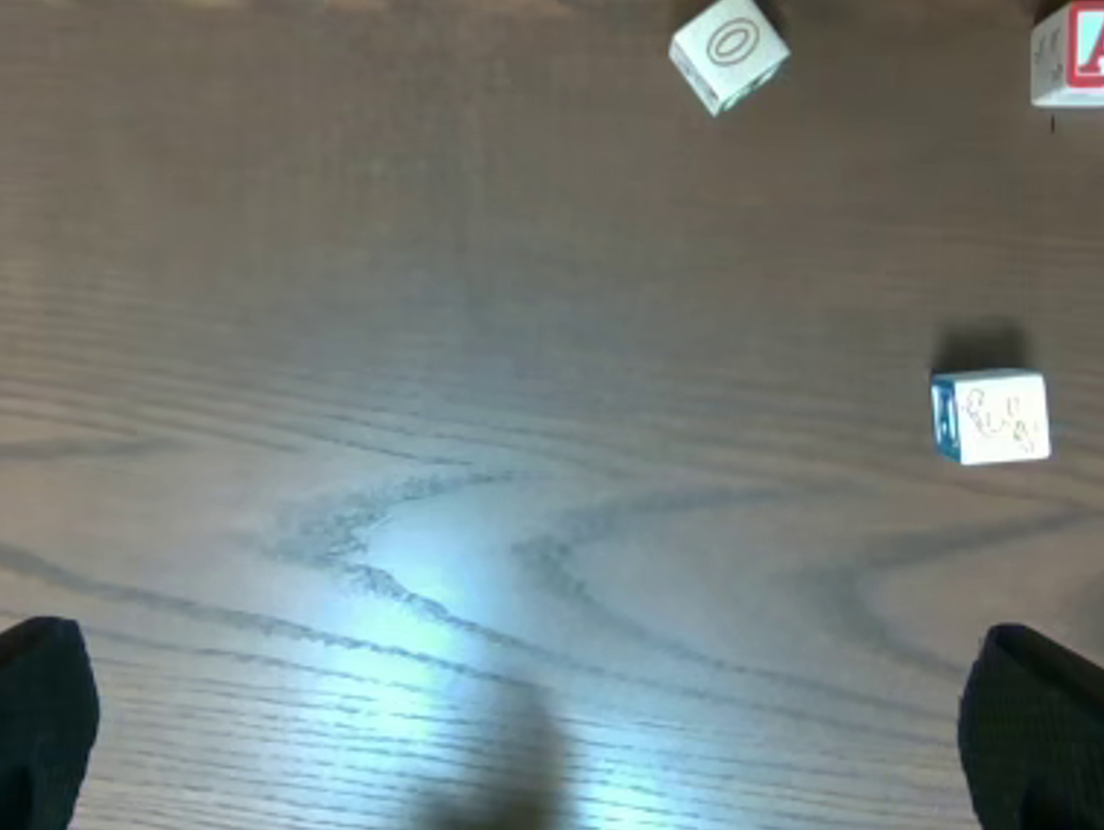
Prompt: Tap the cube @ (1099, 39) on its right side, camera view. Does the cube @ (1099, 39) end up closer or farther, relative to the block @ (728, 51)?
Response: Closer.

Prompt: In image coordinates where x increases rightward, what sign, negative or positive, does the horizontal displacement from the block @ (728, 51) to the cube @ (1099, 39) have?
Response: Positive.

